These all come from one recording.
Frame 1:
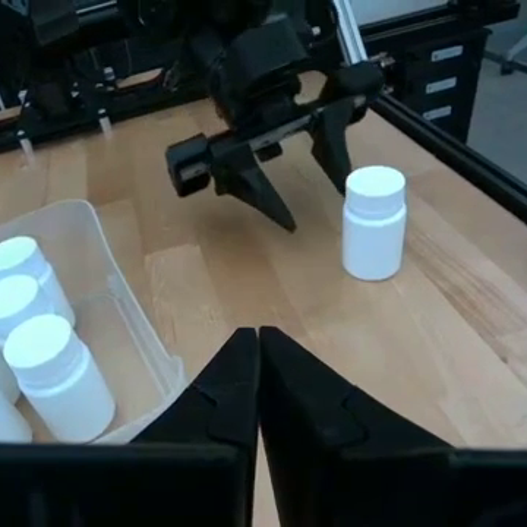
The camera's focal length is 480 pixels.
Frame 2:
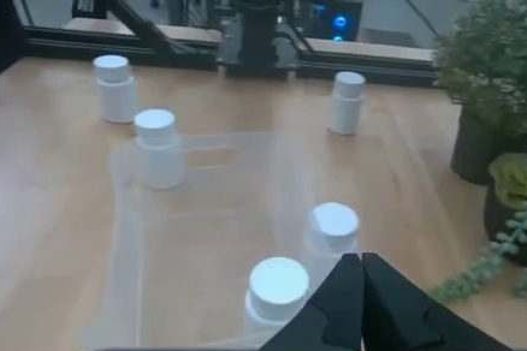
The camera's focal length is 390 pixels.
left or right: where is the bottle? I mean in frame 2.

left

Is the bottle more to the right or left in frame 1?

right

